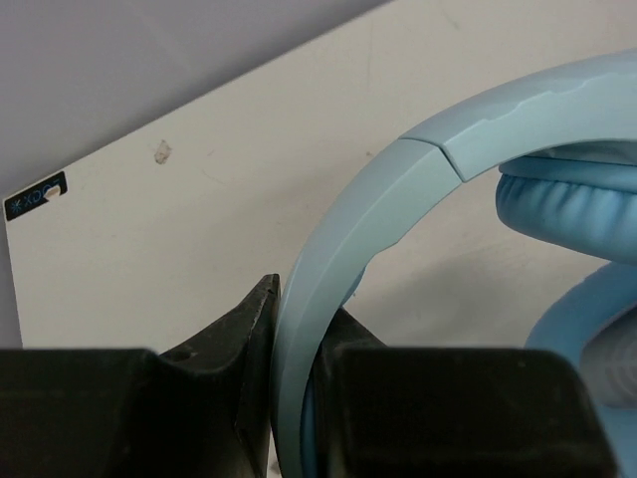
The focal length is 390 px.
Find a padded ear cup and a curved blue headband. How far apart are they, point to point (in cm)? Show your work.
Padded ear cup: pixel (573, 204), depth ~ 9.4 cm
Curved blue headband: pixel (582, 102), depth ~ 7.6 cm
Gap in the image plane ~ 2.1 cm
Depth gap = 9.4 - 7.6 = 1.8 cm
Distance = sqrt(gap in the image plane**2 + depth gap**2) = sqrt(2.1**2 + 1.8**2) = 2.8 cm
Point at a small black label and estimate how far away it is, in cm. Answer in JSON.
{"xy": [32, 198], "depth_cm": 54.7}
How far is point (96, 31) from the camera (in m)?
0.382
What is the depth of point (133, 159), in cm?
51.1
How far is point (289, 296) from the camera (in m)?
0.092
